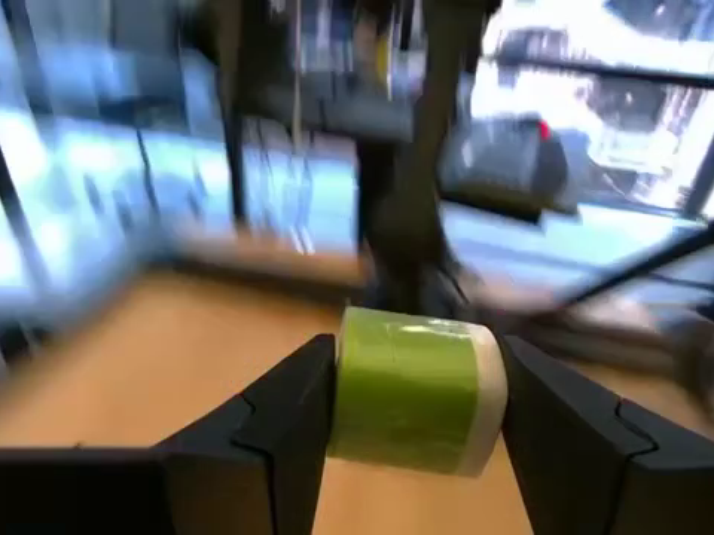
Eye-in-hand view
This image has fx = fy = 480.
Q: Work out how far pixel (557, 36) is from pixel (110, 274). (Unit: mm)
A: 3125 mm
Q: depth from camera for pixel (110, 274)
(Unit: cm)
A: 65.0 cm
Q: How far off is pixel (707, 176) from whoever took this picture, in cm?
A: 298.7 cm
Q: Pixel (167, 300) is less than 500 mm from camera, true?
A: No
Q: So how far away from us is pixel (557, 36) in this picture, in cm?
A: 294.0 cm
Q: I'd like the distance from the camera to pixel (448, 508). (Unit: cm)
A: 40.5 cm
